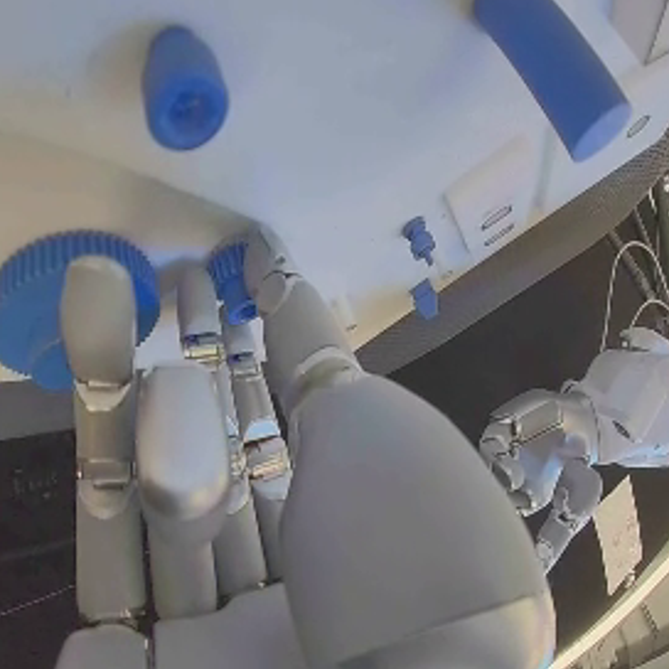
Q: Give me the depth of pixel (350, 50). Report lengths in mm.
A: About 77 mm
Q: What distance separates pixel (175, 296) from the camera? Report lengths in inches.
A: About 5.2 in
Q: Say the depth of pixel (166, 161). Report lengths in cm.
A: About 7.8 cm
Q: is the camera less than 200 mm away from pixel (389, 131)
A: Yep
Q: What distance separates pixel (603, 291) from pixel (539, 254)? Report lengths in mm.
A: About 384 mm
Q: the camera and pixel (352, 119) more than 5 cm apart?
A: Yep
